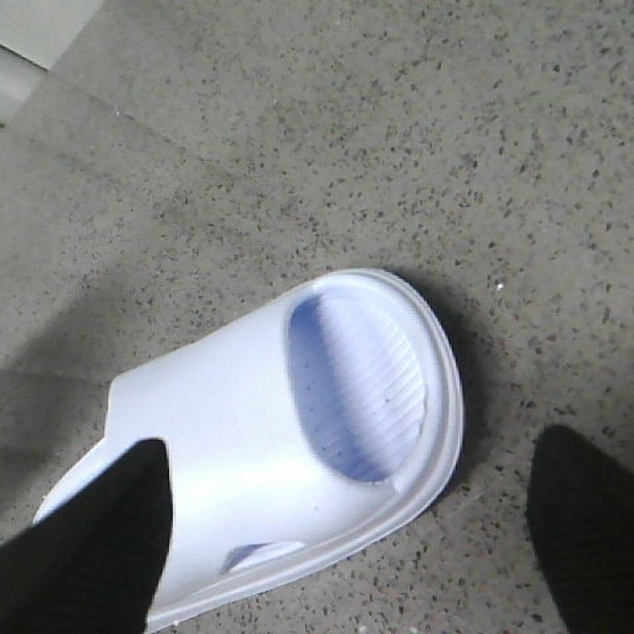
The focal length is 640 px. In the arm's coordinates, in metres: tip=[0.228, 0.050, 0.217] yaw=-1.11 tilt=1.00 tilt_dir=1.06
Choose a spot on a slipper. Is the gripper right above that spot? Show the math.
Slipper: at (309, 422)
Where the gripper would land: (578, 511)
Offset right in the picture ~ -0.065 m
Offset up in the picture ~ 0.030 m
Picture right, in the arm's axes = (cos(yaw), sin(yaw)) = (cos(-1.11), sin(-1.11)) = (0.445, -0.896)
Picture up, in the arm's axes = (-sin(yaw), cos(yaw)) = (0.896, 0.445)
Move = offset right * picture right + offset up * picture up = -0.065 * (0.445, -0.896) + 0.030 * (0.896, 0.445) = (-0.002, 0.072) m
New position = tip + move = (0.228, 0.050) + (-0.002, 0.072) = (0.226, 0.122) m
Distance to move = sqrt((-0.002)**2 + 0.072**2) = 0.072 m
Lined up (within 0.02 m)? 0.072 >= 0.02, so no
